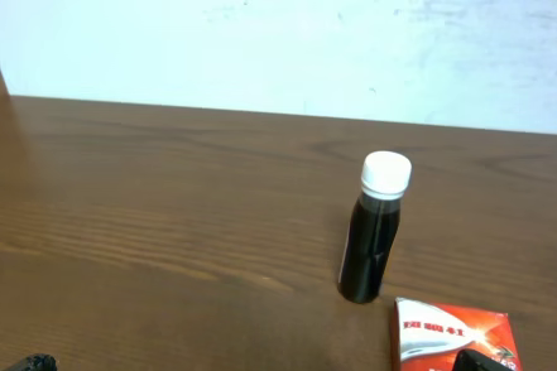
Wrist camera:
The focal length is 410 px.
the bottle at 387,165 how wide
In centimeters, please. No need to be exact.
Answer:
3 centimeters
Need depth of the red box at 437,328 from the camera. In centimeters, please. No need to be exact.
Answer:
26 centimeters
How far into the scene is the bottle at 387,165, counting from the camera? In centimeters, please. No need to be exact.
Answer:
25 centimeters
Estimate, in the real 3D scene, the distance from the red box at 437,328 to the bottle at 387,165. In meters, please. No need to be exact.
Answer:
0.11 meters
